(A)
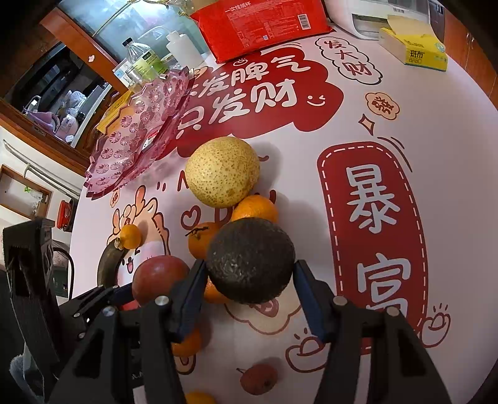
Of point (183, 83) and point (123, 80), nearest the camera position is point (183, 83).
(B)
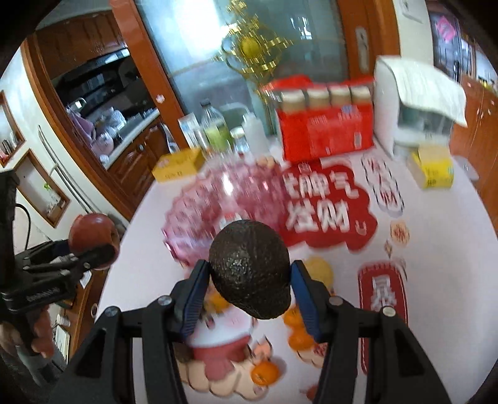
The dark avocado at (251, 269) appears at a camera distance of 10.2 cm.
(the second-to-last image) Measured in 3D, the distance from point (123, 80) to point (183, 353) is 74.1 cm.
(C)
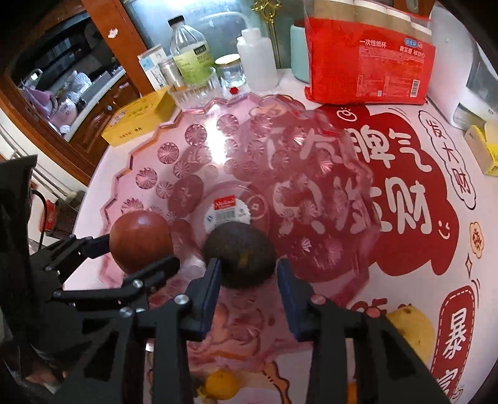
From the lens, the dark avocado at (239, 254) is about 14.8 cm away.
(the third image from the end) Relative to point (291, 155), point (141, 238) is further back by 4.3 cm.
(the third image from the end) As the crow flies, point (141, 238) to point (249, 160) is 19.3 cm.
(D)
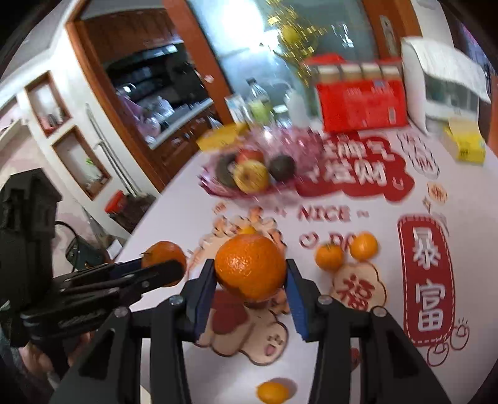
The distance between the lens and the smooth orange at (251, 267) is 10.4 cm.
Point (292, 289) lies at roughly 9.4 cm from the camera.
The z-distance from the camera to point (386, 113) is 37.7 cm.
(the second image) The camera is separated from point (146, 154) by 144.0 cm.
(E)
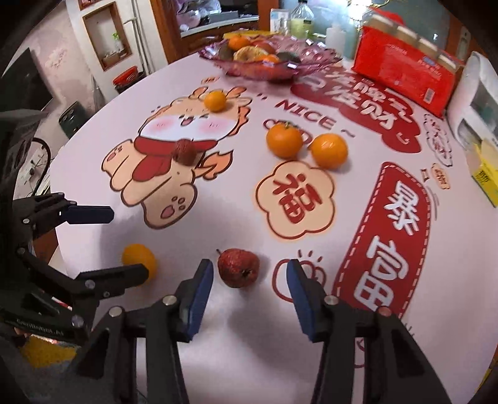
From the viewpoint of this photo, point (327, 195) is 18.0 cm away.
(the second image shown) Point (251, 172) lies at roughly 44.2 cm from the camera.
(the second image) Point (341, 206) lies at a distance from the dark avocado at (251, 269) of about 35.1 cm.
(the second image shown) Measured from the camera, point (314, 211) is 39.6 cm away.
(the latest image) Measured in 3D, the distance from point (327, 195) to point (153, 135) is 25.5 cm.
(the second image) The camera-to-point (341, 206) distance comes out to 38.6 cm.
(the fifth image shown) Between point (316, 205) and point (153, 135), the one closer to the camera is point (316, 205).
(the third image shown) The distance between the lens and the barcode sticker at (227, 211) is 21.3 cm.
